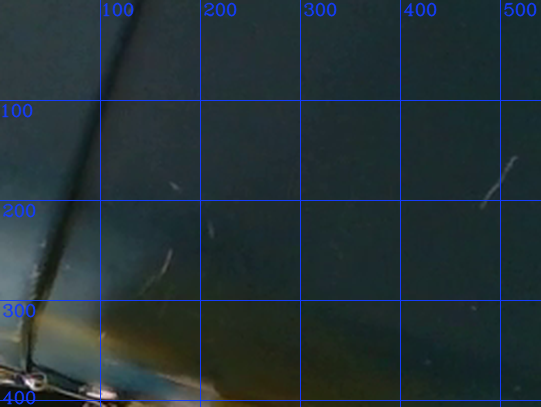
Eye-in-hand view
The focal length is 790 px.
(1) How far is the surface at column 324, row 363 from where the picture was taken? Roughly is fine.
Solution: The depth is 8 centimetres.
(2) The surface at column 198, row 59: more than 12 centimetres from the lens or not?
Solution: no
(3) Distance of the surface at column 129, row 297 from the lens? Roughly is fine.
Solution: Somewhere near 7 centimetres.
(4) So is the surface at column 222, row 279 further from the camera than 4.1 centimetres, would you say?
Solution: yes
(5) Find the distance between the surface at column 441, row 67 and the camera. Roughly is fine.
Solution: Estimated at 8 centimetres.
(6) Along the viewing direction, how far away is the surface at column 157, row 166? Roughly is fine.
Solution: About 7 centimetres.
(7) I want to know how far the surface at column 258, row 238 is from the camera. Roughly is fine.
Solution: Roughly 7 centimetres from the viewpoint.
